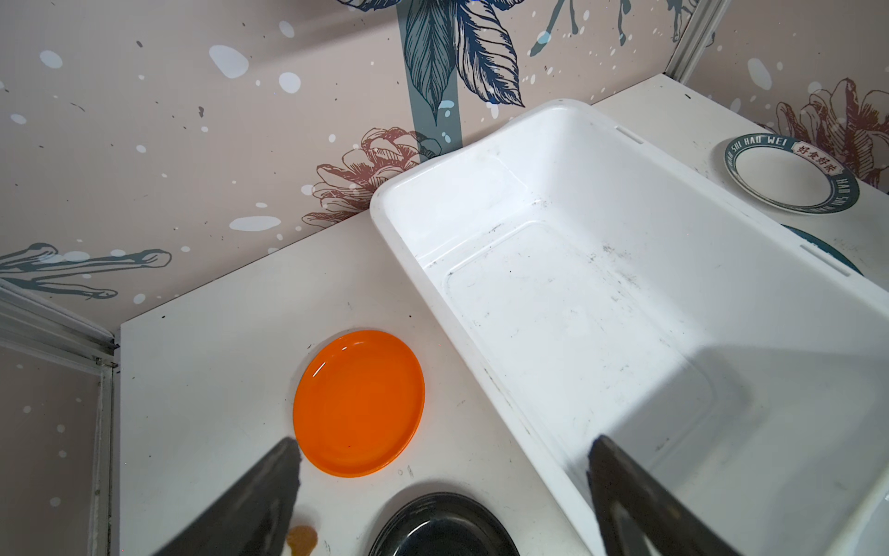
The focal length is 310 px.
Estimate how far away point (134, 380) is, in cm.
40.4
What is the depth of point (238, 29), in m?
0.32
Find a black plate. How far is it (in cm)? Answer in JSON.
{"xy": [442, 527], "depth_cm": 30.0}
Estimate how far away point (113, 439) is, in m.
0.37
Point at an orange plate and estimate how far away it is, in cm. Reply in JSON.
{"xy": [358, 402], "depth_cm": 36.8}
